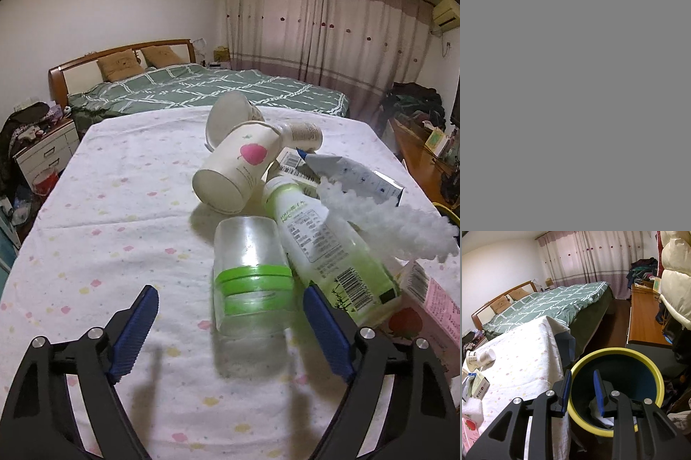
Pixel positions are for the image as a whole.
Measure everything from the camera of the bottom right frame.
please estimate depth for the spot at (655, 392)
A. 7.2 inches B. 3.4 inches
A
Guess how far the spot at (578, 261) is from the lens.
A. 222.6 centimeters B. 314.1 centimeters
A
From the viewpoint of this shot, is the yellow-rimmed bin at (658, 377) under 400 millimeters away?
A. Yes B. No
A
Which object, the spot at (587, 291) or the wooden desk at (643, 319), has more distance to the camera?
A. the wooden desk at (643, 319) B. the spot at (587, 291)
B
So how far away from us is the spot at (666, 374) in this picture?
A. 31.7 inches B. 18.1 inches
B
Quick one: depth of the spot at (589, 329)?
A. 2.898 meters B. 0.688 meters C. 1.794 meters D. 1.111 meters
D
